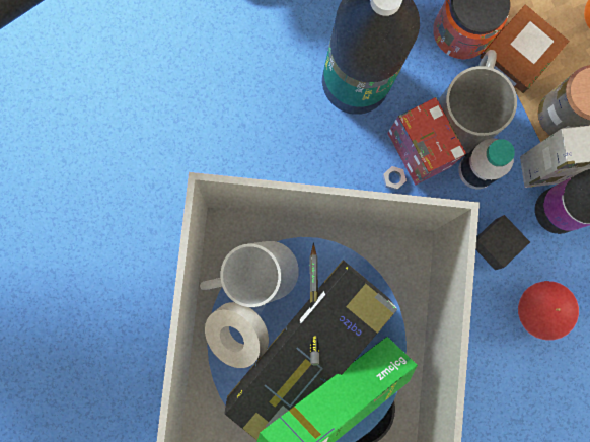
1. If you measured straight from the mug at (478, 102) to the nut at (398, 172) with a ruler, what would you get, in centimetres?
around 14.0cm
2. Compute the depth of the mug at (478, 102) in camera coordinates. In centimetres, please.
around 120.2cm
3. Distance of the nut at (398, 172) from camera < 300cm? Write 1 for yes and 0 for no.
1
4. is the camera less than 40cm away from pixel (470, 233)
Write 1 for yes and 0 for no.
0
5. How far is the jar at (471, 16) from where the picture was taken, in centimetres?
around 110.4cm
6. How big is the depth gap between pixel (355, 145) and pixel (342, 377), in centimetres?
around 20.4cm
